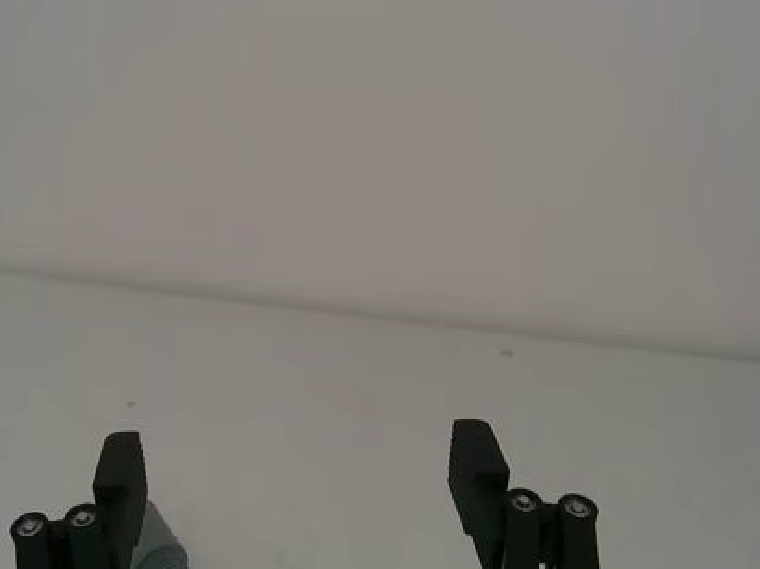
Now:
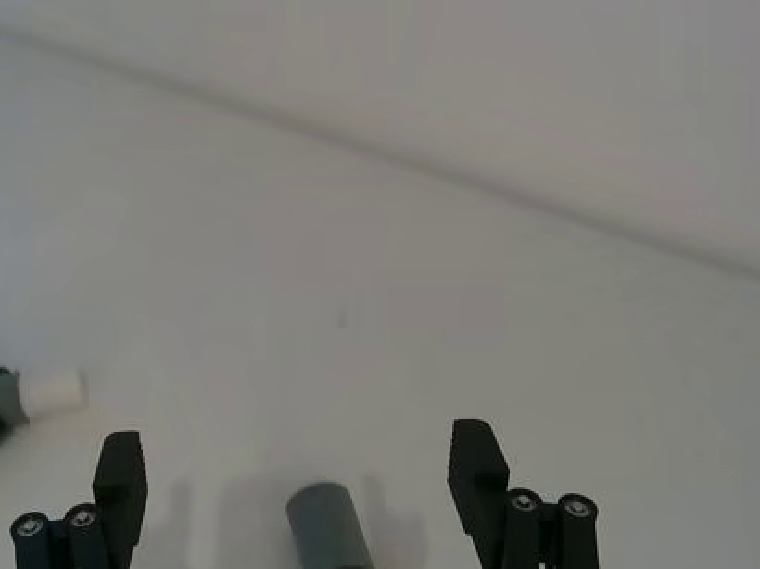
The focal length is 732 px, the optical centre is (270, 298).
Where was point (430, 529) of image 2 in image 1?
[237, 516]
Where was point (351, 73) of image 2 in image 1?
[114, 176]
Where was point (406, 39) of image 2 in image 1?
[156, 142]
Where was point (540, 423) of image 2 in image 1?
[315, 422]
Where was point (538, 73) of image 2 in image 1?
[265, 156]
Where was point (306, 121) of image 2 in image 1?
[81, 226]
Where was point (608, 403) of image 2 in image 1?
[367, 399]
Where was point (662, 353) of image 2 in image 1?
[402, 358]
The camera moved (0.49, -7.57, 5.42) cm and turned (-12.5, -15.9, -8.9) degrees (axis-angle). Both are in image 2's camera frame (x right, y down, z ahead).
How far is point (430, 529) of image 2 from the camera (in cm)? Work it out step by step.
Match in image 1: (237, 516)
Lens distortion: small
Without the rotation = (237, 516) rotated by (12.5, 15.9, 8.9) degrees = (420, 361)
Disparity in y = 361 - 529 = -168 px
Pixels from centre = 361 - 298 = 63 px
Depth = (focal length * move down - pixels from centre * move ahead) / disparity = (732 * (-7.57) - 63 * 5.42) / (-168) = (-5541.24 - 341.46) / (-168) = -5882.7 / (-168) = 35.0 cm
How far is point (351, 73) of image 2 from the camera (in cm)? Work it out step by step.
Match in image 1: (114, 176)
Lens distortion: small
Without the rotation = (114, 176) rotated by (12.5, 15.9, 8.9) degrees = (351, -2)
Disparity in y = -2 - 73 = -75 px
Pixels from centre = -2 - 298 = -300 px
Depth = (focal length * move down - pixels from centre * move ahead) / disparity = (732 * (-7.57) - (-300) * 5.42) / (-75) = (-5541.24 - (-1626)) / (-75) = -3915.24 / (-75) = 52.2 cm
